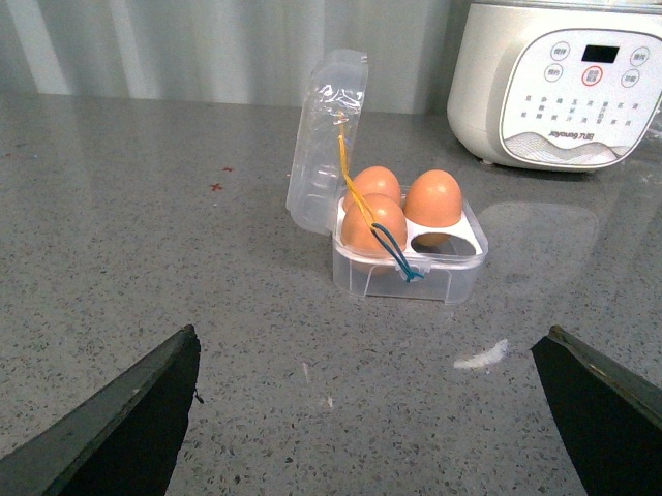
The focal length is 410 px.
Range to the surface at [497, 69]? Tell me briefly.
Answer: It's 42.6 centimeters away.
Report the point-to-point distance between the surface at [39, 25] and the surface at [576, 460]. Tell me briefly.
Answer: Best guess: 86.0 centimeters.
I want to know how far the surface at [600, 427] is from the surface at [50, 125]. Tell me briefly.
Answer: Just about 67.4 centimeters.
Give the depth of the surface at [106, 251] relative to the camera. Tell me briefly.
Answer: Around 30.2 centimeters.
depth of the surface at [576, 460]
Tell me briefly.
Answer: Depth: 8.8 centimeters.
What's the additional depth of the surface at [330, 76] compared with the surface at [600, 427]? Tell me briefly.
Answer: My estimate is 12.9 centimeters.
